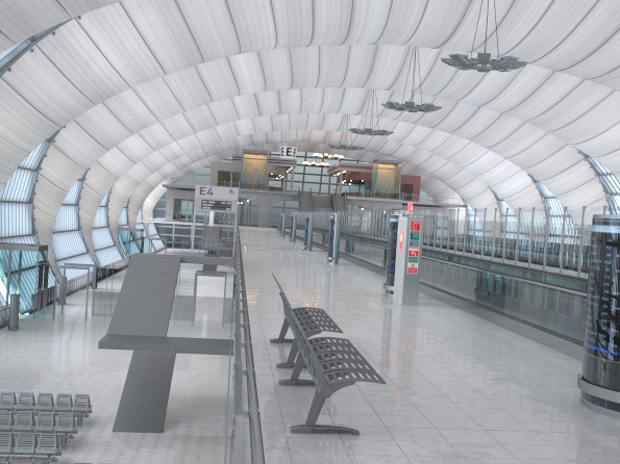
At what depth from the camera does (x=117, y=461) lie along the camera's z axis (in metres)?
24.5

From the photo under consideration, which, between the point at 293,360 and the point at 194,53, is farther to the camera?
the point at 194,53

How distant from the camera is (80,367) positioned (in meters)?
38.1

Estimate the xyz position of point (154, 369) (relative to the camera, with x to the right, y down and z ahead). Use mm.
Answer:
(-5131, 4588, 31203)

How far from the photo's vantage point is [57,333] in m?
47.6

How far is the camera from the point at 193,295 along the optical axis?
176 ft

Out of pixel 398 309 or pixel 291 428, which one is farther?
pixel 398 309

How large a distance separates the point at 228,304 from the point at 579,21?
81.7ft

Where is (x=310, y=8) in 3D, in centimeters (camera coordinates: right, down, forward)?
(2, -1115, 4620)

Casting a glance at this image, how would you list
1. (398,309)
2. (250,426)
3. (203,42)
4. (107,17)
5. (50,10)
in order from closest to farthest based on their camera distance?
(250,426) → (398,309) → (50,10) → (107,17) → (203,42)

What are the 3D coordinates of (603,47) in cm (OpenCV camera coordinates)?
(1567, -987, 4826)

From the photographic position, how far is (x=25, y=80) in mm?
45043

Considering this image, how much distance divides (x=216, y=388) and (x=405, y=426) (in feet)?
92.5

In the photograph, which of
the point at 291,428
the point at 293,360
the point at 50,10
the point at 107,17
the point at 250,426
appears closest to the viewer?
the point at 250,426

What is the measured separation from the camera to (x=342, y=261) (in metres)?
36.9

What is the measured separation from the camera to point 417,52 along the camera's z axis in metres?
63.4

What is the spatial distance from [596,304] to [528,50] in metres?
44.2

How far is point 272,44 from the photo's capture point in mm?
50437

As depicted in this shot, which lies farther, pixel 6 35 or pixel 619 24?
pixel 619 24

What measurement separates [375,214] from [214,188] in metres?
10.3

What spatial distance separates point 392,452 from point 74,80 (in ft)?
140

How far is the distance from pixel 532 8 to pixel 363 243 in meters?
18.9

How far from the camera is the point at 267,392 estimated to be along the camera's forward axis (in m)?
8.73
